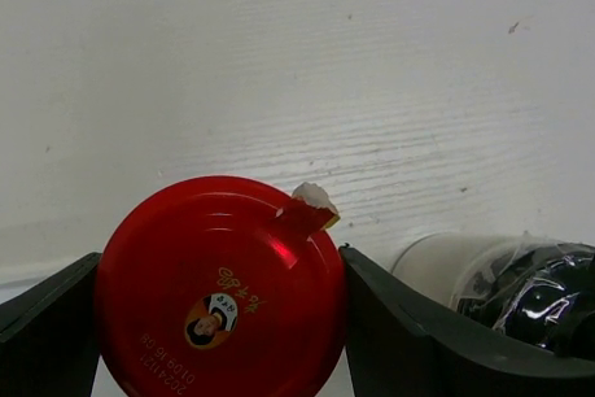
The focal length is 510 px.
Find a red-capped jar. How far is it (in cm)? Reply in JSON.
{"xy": [221, 301], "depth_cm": 12.2}
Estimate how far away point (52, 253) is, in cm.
26.5
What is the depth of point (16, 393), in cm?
8.6
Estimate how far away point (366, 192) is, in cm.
26.5
